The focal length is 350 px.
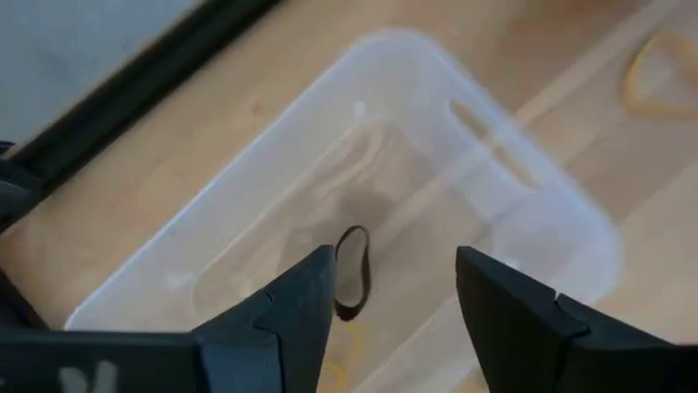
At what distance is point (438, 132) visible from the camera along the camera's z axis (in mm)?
222

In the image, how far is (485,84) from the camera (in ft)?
0.730

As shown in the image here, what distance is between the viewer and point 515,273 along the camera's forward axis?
84 mm

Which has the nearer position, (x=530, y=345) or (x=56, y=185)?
(x=530, y=345)

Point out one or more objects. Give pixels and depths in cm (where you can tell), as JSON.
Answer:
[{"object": "dark rubber band", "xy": [351, 272]}, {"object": "bin", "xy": [524, 218], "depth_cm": 22.1}]

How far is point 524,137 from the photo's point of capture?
0.222 metres

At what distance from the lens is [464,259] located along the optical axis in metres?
0.097

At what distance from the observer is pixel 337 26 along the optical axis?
22.3 centimetres

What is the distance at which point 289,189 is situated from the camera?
0.722 ft

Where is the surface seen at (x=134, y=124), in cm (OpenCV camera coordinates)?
(-13.7, -4.7, 22.1)

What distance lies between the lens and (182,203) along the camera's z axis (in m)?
0.220

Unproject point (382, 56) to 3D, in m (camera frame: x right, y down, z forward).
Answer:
(0.019, -0.091, 0.222)

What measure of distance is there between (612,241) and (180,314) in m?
0.275

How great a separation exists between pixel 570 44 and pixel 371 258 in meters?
0.187

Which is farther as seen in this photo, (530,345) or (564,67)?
(564,67)

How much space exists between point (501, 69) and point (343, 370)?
0.701ft

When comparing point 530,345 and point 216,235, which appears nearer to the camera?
point 530,345

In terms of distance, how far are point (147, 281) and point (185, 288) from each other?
0.080ft
